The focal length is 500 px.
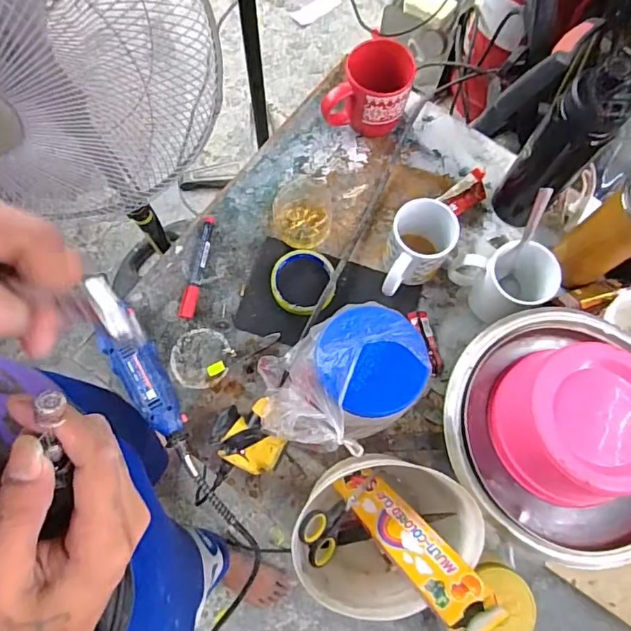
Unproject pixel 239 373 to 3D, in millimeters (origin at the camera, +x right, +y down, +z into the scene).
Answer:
(-98, 75, 645)

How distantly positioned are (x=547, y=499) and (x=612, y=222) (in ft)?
1.019

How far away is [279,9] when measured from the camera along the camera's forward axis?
183.1cm

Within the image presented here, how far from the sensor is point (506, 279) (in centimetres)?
64.5

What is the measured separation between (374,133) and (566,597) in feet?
4.014

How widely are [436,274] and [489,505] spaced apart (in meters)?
0.313

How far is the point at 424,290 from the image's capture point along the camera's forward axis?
684 millimetres

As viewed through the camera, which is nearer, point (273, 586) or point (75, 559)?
point (75, 559)

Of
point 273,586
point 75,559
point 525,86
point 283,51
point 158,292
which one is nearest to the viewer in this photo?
point 75,559

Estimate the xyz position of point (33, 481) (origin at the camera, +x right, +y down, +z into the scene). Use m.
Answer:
(-0.121, 0.072, 0.214)

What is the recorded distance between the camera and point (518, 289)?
25.09 inches

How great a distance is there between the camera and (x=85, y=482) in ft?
0.718

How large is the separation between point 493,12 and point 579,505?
1332 mm

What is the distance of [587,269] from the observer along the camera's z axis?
620 millimetres

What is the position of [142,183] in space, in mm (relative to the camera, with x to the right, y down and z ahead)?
(-251, -191, 722)

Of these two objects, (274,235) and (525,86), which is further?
(525,86)

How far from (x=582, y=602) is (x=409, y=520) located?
1079mm

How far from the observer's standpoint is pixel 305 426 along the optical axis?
0.557 meters

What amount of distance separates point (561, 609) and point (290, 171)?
124.6 cm

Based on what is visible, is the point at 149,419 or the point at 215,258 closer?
the point at 149,419

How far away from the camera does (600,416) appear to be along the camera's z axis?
1.538 ft

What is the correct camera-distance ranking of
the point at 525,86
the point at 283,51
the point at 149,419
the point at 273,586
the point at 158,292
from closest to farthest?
the point at 149,419, the point at 158,292, the point at 525,86, the point at 273,586, the point at 283,51

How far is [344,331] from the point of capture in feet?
1.745
